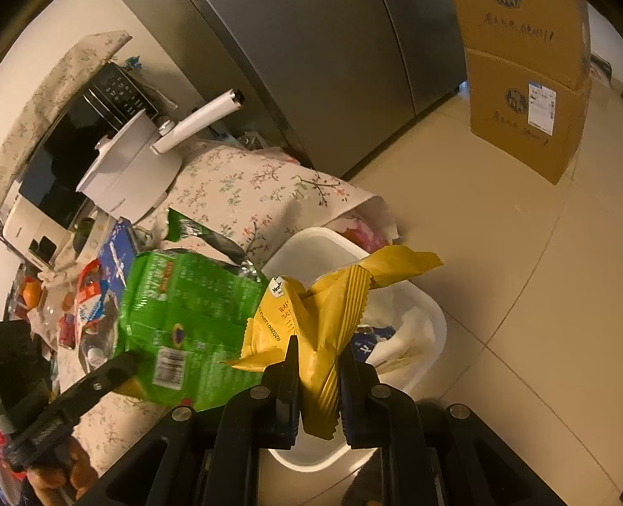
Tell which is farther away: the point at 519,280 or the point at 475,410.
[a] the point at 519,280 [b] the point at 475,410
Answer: [a] the point at 519,280
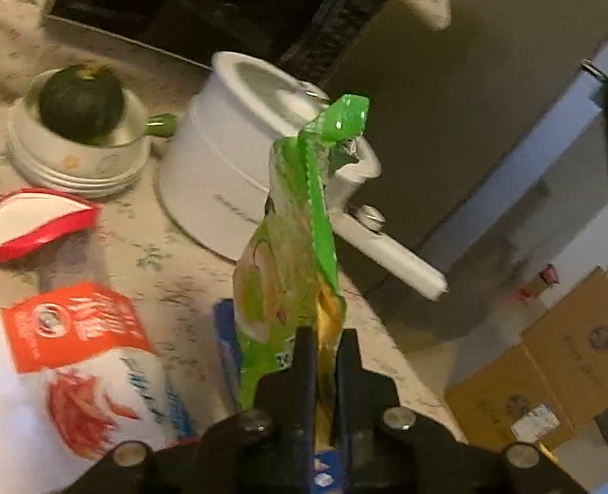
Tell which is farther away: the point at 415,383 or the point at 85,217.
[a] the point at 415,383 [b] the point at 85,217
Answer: [a] the point at 415,383
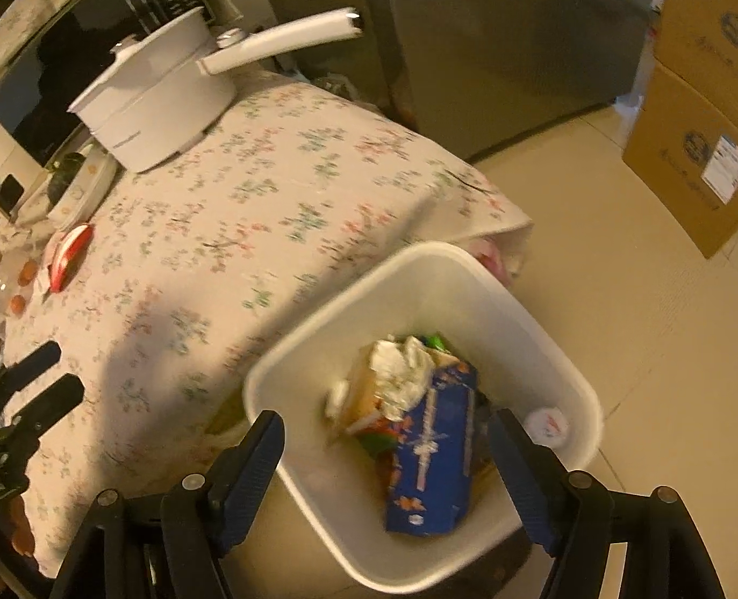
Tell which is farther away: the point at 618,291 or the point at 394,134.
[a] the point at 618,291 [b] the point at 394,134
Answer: [a] the point at 618,291
